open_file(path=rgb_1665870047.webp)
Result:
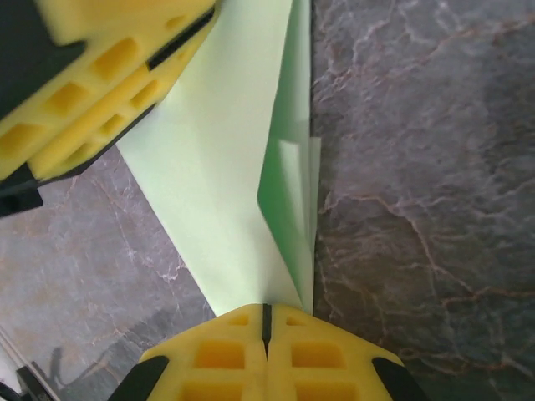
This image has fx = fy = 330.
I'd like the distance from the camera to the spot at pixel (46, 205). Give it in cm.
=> 19.9 cm
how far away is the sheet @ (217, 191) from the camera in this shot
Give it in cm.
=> 9.4 cm
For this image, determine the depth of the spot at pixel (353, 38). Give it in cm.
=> 6.1 cm
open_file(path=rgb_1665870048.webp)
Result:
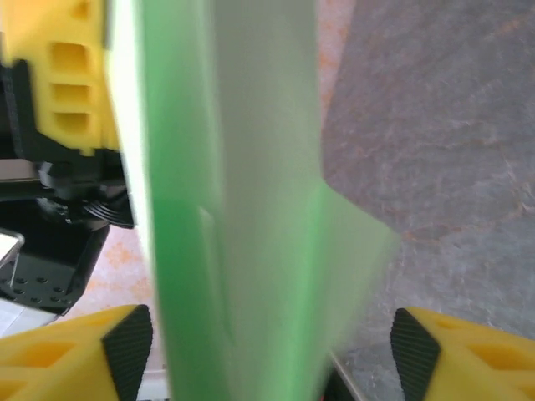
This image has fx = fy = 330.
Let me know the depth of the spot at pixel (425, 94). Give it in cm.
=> 36.9 cm
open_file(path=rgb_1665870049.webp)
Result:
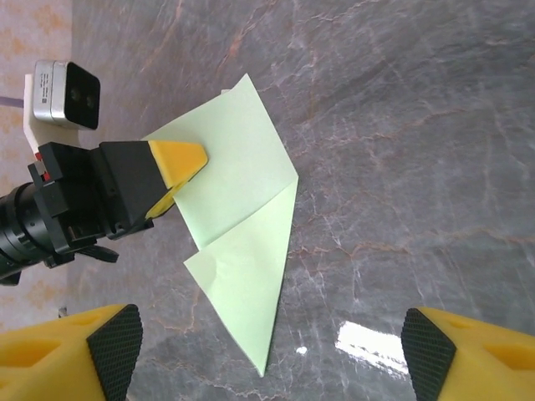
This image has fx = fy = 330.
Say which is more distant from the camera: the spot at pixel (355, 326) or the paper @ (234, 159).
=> the paper @ (234, 159)
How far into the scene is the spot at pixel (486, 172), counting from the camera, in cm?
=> 12.7 cm
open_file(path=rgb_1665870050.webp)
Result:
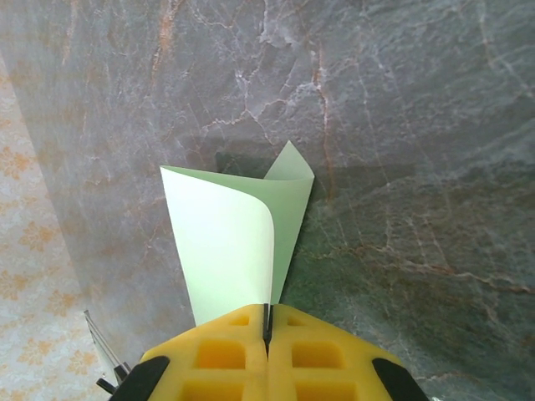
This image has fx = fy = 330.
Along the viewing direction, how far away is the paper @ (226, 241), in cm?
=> 11.7 cm
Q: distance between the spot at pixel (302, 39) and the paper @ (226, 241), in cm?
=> 7.0 cm
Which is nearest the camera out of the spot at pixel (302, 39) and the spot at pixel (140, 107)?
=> the spot at pixel (302, 39)
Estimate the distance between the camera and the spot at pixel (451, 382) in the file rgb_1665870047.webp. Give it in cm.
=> 6.6 cm
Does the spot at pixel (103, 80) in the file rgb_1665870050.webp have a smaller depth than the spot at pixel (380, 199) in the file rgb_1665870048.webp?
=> yes
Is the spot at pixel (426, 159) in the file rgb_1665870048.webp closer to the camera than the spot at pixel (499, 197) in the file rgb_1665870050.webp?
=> no
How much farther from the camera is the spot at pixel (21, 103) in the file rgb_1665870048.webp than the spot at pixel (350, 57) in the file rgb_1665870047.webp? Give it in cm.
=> 3.2 cm
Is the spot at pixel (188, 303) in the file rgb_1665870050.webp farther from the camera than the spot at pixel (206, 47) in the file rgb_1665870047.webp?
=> yes
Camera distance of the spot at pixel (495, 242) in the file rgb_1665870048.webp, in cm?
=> 25.2 cm
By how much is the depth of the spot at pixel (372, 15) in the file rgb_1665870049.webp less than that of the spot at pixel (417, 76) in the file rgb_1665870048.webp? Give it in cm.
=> 22.6 cm
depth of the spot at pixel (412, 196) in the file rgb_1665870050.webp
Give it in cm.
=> 7.7 cm
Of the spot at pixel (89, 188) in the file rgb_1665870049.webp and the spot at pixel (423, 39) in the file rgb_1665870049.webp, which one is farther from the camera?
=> the spot at pixel (89, 188) in the file rgb_1665870049.webp
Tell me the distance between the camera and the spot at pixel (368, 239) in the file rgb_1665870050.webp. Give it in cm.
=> 9.0 cm
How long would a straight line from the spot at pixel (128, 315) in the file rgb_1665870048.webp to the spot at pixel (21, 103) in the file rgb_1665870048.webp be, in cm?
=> 6.9 cm
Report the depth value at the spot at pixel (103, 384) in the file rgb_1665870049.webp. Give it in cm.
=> 7.5 cm
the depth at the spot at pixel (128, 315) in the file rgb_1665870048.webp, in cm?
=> 8.1 cm
